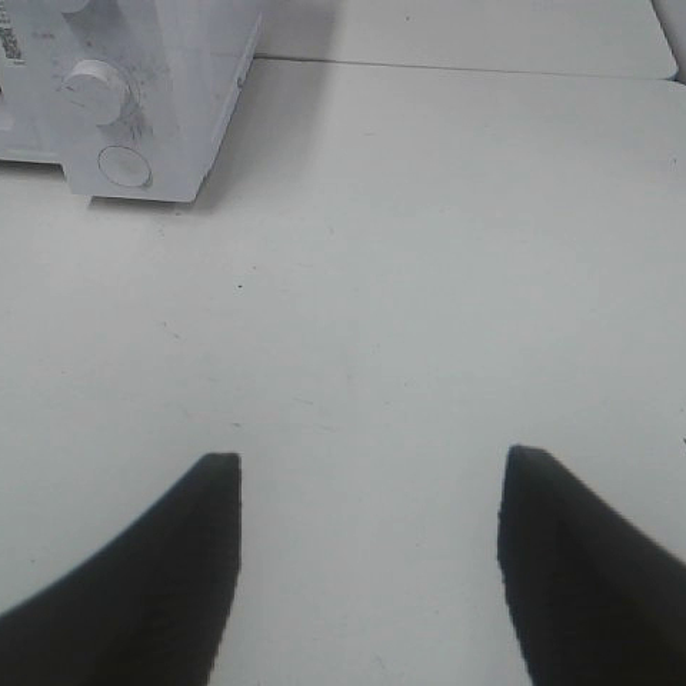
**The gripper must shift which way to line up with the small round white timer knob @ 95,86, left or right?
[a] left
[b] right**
a

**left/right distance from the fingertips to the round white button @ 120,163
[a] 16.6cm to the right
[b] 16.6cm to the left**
b

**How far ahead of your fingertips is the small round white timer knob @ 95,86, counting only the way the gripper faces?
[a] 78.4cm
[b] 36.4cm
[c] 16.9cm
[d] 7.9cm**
b

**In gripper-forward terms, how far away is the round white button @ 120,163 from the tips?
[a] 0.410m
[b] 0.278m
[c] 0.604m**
a

